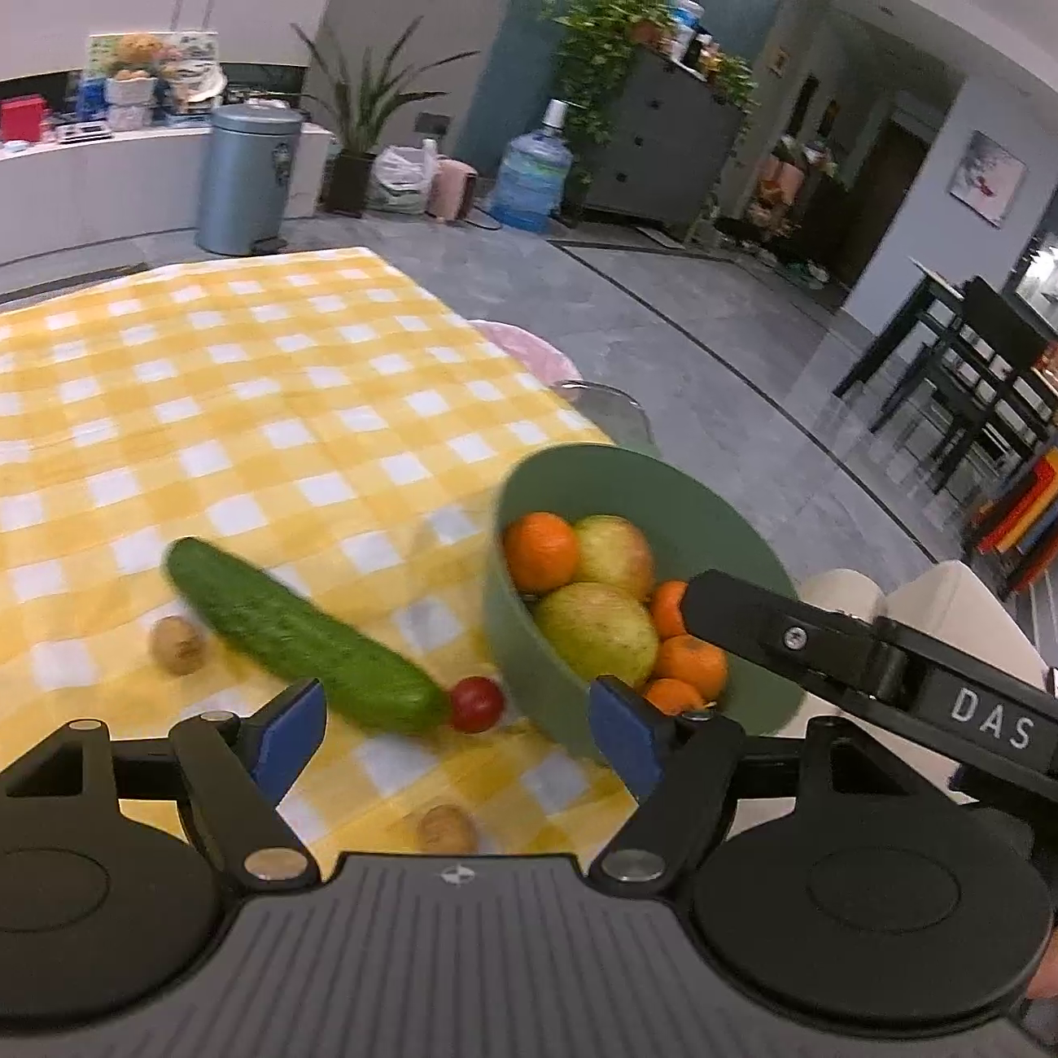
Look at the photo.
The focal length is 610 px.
Which side edge of the image is the cucumber not close to, left or right?
Answer: Right
Was the camera aimed too far left to have the cucumber centred?
Answer: No
If this photo were rotated a quarter turn clockwise, which part would the grey bin near x=247, y=176 end up in, bottom or top?
Answer: Top
Because of the green bowl near x=715, y=522, which side of the frame is the safe lane, right or left?
Answer: Left
With 12 o'clock as straight ahead, which is closer to the direction of the green bowl near x=715, y=522 for a viewer at the camera looking where it looks: 9 o'clock or 3 o'clock?
Answer: 3 o'clock
